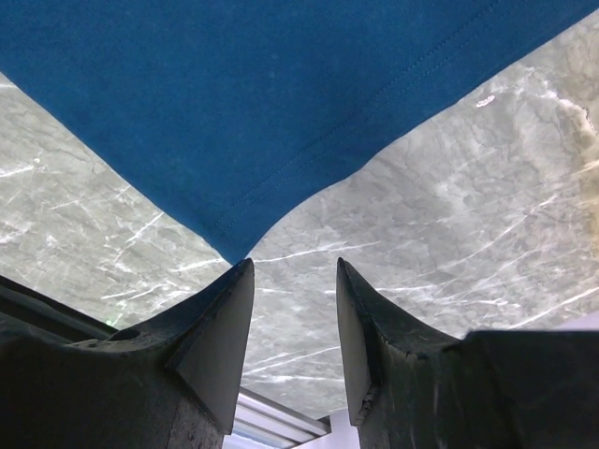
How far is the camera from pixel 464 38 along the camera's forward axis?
0.509 ft

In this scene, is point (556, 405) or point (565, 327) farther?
point (565, 327)

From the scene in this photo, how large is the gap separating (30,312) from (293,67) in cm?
23.6

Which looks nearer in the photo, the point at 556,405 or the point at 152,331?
the point at 556,405

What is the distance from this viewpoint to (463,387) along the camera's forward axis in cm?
3.6

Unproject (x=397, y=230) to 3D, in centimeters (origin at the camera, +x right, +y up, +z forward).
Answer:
(5.6, -0.5, 23.0)

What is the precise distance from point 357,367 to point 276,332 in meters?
0.22

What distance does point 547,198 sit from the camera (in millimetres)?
225

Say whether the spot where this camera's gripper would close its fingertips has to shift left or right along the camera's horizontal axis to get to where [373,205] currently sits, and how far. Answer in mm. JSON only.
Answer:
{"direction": "right", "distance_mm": 44}

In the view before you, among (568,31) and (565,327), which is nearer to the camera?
(568,31)

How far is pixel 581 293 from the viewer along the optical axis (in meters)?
0.30

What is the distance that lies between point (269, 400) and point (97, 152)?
0.988 ft

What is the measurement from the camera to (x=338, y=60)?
0.511 ft

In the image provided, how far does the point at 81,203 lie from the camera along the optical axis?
193mm

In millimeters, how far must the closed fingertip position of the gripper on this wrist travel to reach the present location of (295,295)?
118

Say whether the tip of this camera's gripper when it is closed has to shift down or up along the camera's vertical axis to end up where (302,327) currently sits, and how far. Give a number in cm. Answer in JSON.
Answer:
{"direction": "down", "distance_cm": 6.5}

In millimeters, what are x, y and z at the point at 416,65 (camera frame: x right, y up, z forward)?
(48, 69, 161)

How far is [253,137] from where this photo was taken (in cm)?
17.6

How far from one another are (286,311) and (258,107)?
0.523 ft

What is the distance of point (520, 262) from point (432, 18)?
191 millimetres

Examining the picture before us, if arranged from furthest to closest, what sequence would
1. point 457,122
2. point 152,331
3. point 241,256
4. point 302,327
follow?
point 302,327 > point 241,256 > point 457,122 > point 152,331

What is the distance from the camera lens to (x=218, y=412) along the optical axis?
0.305 ft

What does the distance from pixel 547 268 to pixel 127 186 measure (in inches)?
11.41

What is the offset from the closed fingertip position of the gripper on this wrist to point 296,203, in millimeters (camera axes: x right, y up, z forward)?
(-1, 29, 56)

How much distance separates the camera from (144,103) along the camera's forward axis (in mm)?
160

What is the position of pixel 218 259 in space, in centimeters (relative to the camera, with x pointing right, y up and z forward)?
(-5.5, -2.3, 23.1)

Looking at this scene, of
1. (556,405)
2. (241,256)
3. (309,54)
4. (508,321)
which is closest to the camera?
(556,405)
